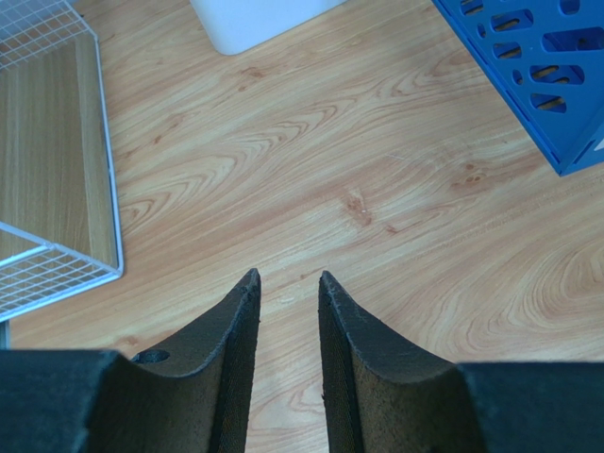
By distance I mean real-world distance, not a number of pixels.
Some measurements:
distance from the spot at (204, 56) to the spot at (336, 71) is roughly 0.15 m
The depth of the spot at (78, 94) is 0.42 m.
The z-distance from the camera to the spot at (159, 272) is 0.34 m.
